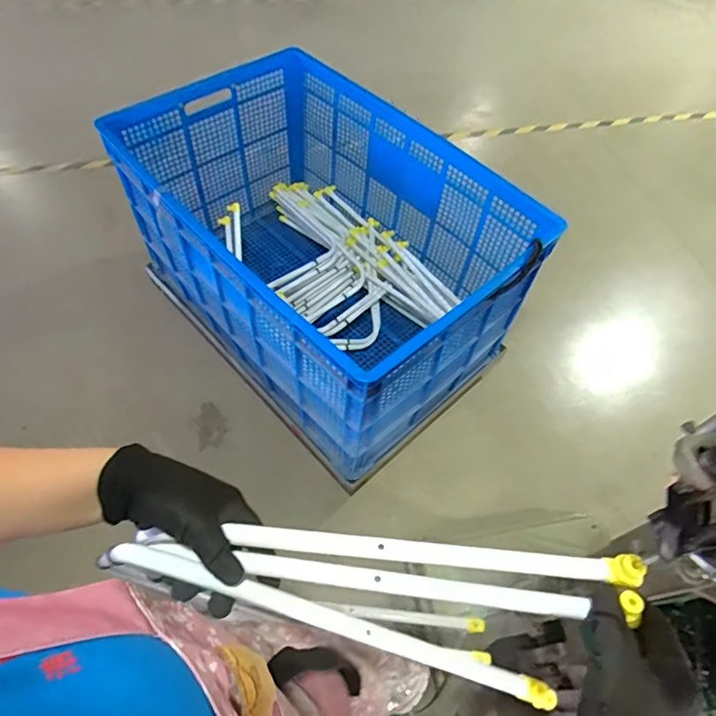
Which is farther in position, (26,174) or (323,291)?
(26,174)

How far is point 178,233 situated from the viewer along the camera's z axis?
1.247 m

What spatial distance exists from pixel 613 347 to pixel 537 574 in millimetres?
1685

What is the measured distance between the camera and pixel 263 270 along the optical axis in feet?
5.948

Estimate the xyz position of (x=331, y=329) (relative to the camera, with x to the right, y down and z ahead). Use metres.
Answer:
(-0.081, -0.089, 1.553)

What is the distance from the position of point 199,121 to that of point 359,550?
1.425 meters

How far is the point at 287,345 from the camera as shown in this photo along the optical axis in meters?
1.120

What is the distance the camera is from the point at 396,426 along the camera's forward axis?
53.03 inches

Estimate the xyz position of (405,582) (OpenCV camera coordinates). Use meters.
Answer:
(0.038, 0.183, 0.407)

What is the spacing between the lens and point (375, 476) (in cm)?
149.4

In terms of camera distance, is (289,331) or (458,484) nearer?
(289,331)

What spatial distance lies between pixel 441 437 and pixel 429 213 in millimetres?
700

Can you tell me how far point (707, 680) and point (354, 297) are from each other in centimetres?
128.3

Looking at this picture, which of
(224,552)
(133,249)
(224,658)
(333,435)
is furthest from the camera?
(133,249)

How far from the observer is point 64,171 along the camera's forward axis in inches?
82.40

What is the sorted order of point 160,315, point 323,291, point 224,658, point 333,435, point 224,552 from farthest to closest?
point 160,315
point 323,291
point 333,435
point 224,552
point 224,658

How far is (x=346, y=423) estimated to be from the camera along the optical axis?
1.140 meters

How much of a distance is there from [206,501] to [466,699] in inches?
41.52

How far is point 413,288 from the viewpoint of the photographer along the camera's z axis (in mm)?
1647

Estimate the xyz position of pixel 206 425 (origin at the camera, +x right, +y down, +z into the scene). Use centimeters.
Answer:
(-47.6, 21.2, 157.4)

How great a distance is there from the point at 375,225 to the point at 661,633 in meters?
1.518

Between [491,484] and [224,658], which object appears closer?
[224,658]

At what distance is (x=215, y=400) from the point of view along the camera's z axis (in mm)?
1598
